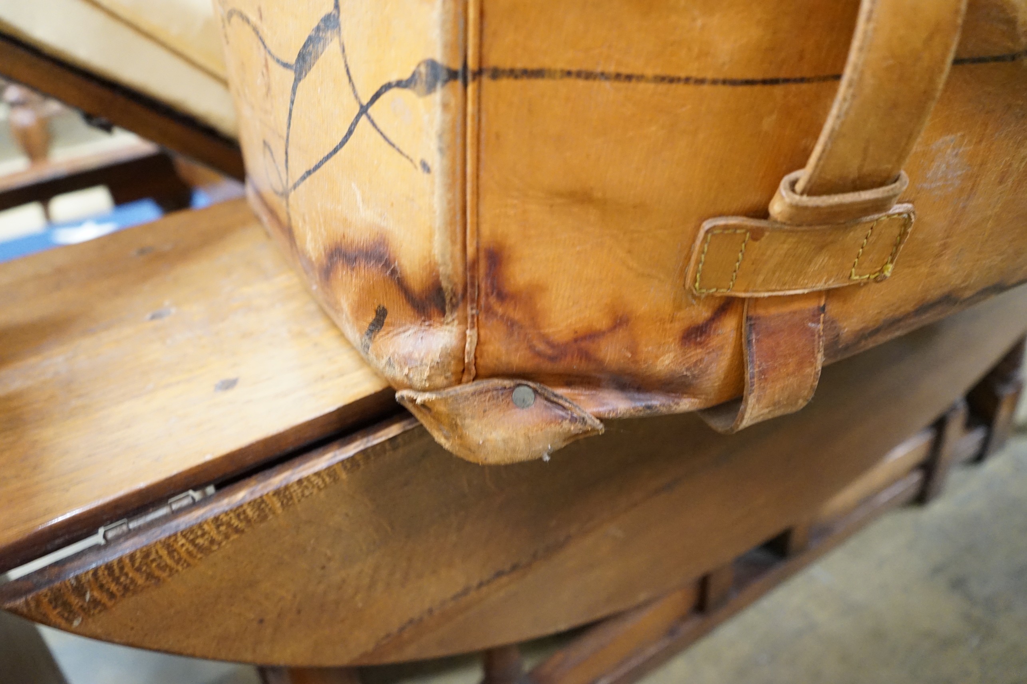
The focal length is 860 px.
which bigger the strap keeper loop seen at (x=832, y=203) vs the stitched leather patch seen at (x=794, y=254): stitched leather patch
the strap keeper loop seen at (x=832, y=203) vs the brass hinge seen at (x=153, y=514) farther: brass hinge
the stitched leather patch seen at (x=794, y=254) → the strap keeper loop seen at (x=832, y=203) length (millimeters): 24
